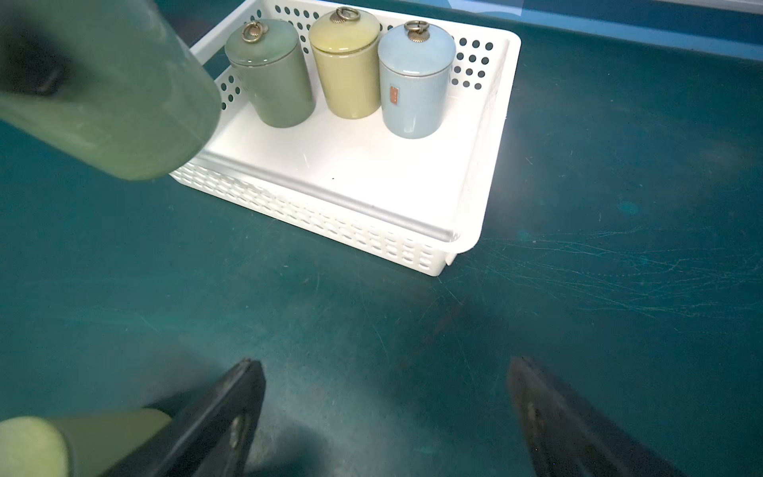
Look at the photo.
The TCP must translate sideways to align with the green canister seen at (270, 74), by 12.3 centimeters to the left.
For alignment with the white perforated basket seen at (317, 219), the direction of travel is left.
Measured from the fingertips in the gripper frame, the olive-yellow canister seen at (347, 66) lies 4.0 centimeters to the left, 10.4 centimeters up and 27.1 centimeters forward.
Measured sideways from the fingers, the position of the blue canister seen at (415, 82) is 3.2 centimeters to the right.
Aligning the fingers with the green canister seen at (270, 74), as seen in the wrist camera, takes a vertical move of 9.7 centimeters up.
